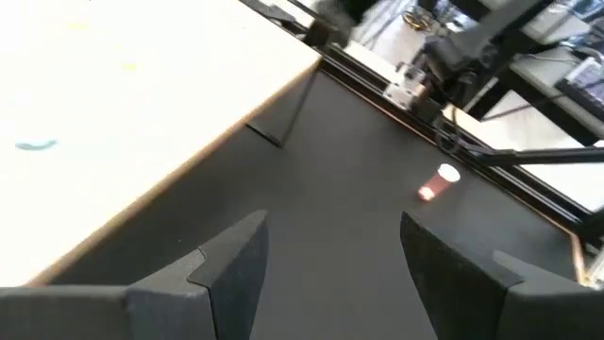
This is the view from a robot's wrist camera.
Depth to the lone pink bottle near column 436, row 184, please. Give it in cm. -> 44.8 centimetres from the camera.
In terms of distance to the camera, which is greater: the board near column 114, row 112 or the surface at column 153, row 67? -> The surface at column 153, row 67 sits farther back.
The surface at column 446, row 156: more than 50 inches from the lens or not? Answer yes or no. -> no
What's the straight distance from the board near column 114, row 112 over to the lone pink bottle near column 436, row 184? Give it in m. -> I'd say 0.409 metres.
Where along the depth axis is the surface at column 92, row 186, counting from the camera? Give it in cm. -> It's roughly 15.8 centimetres from the lens.
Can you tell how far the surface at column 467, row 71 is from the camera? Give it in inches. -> Close to 19.5 inches.
